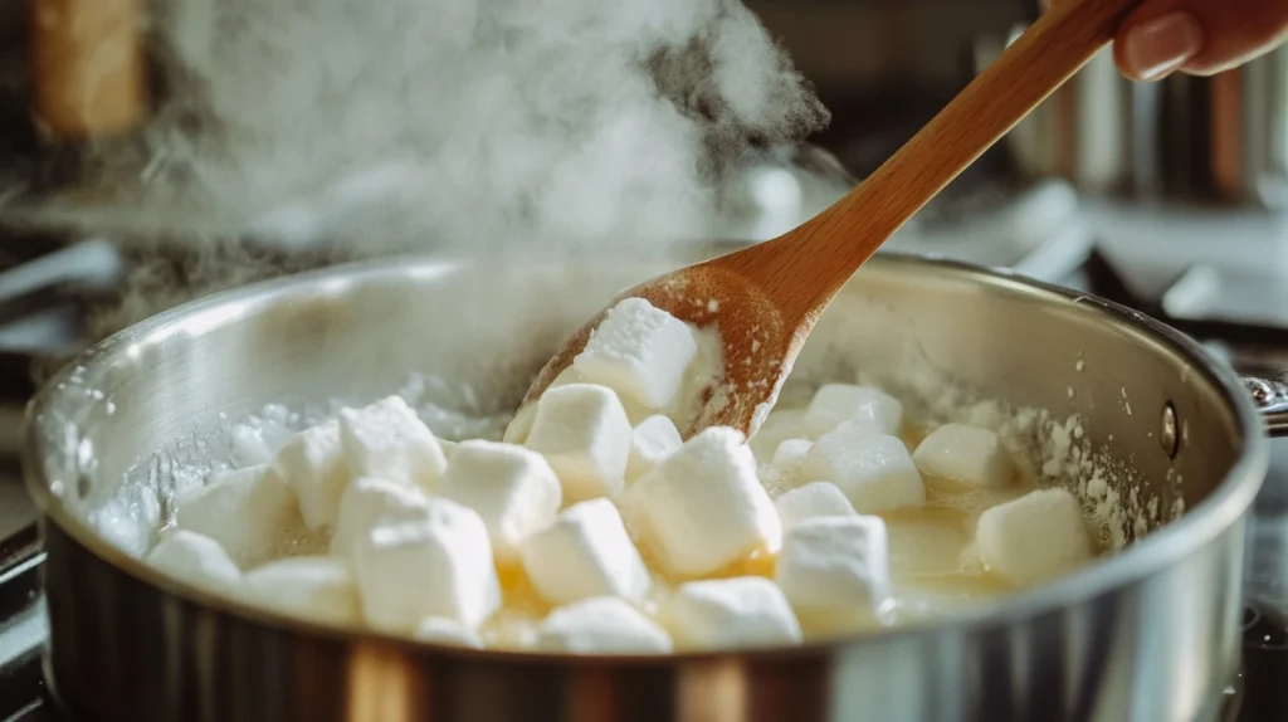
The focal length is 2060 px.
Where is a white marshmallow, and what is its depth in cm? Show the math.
Position in the image: (706, 506)
Edge pixels: (666, 570), (742, 438)
Size in pixels = √((742 − 666)² + (570 − 438)²) = 152 px
Real size ≈ 3.4 cm
Depth = focal length × real size / size in pixels = 2060 × 3.4 / 152 = 46.1 cm
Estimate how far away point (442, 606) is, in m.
0.407
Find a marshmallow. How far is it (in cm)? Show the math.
Position in the image: (428, 569)
Edge pixels: (359, 586), (491, 555)
Size in pixels = √((491 − 359)² + (586 − 555)²) = 136 px
Real size ≈ 2.7 cm
Depth = focal length × real size / size in pixels = 2060 × 2.7 / 136 = 40.9 cm
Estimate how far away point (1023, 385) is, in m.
0.545
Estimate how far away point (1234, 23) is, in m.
0.485
